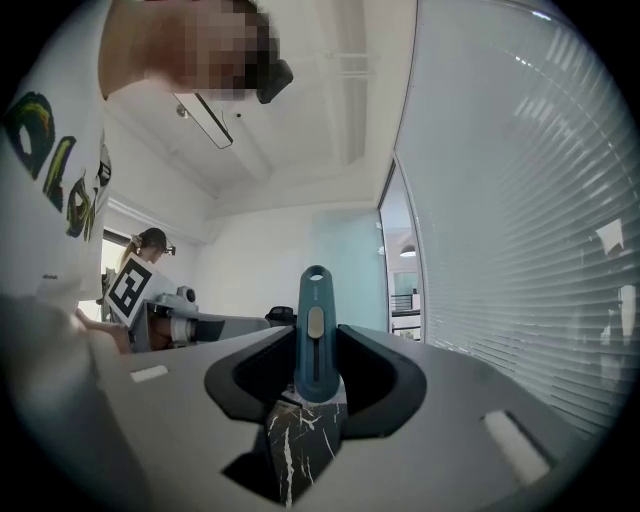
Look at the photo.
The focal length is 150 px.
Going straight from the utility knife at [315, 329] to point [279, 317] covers 6.2 feet.
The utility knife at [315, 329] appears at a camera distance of 0.3 feet.
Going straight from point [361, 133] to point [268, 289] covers 8.9 feet.
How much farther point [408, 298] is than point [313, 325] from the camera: 10.6 feet.
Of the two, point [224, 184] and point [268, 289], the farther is point [224, 184].
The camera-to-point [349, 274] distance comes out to 6.0 feet.
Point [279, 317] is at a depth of 5.7 feet.
